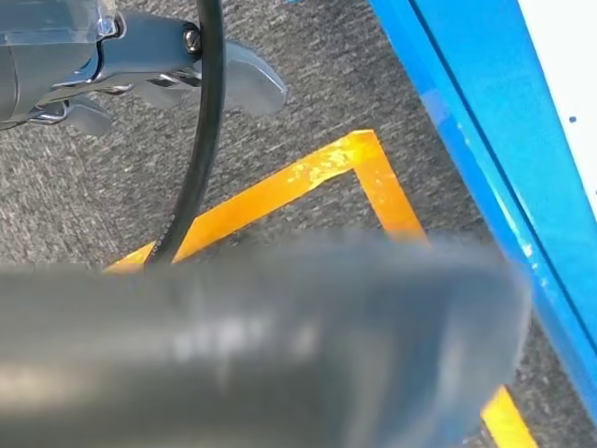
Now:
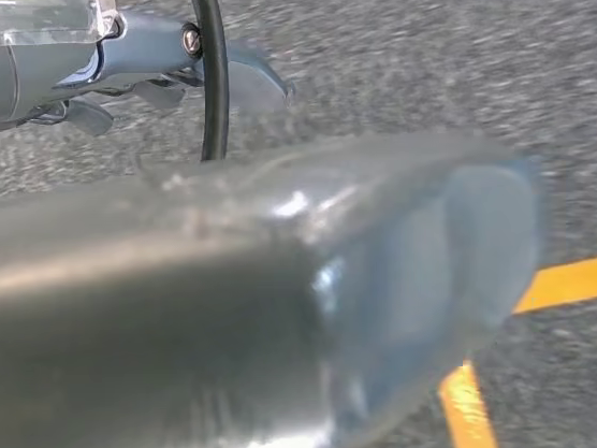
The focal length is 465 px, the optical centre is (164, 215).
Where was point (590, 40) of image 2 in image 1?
out of view
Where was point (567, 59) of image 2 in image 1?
out of view
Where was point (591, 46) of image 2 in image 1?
out of view
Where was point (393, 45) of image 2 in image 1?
out of view
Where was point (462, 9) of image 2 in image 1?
out of view
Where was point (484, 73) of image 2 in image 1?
out of view
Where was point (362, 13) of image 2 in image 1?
out of view
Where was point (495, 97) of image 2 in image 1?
out of view
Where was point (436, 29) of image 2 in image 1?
out of view
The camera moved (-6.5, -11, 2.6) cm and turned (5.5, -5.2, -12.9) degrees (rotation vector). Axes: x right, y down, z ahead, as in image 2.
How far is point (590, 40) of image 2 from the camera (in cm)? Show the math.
Match in image 1: out of view, so can't triangulate
Depth by eye ≈ 59.5 cm
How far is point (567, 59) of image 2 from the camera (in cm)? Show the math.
Match in image 1: out of view, so can't triangulate
Depth by eye ≈ 59.9 cm
